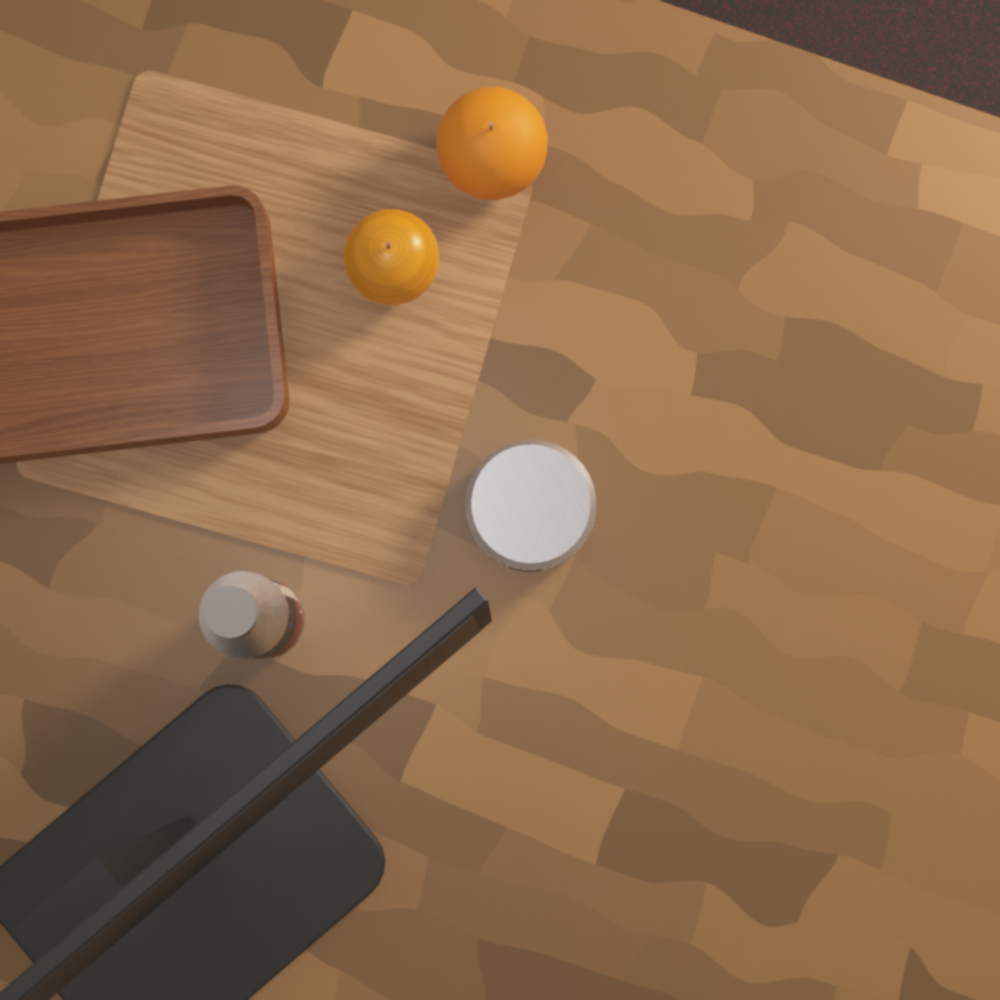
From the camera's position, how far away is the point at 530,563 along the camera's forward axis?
3.836ft

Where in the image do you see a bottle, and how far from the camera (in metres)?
(251, 616), 1.046 metres

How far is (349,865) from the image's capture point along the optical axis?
1.18m

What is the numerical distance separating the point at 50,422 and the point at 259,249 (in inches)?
7.15

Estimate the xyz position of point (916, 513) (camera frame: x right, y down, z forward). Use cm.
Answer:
(27.7, 0.9, 120.7)

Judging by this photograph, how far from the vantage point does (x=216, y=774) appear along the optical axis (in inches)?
46.51

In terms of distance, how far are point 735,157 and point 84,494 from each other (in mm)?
493

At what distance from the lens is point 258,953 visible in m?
1.17

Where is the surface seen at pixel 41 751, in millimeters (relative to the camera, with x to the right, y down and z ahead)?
(-302, 165, 1193)

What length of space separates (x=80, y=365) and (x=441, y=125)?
289mm

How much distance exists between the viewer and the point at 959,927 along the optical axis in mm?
1181

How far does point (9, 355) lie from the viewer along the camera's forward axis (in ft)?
3.98

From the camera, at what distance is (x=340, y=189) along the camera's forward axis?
4.021 ft

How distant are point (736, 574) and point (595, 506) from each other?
10.9 centimetres

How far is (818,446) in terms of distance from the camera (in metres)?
1.21
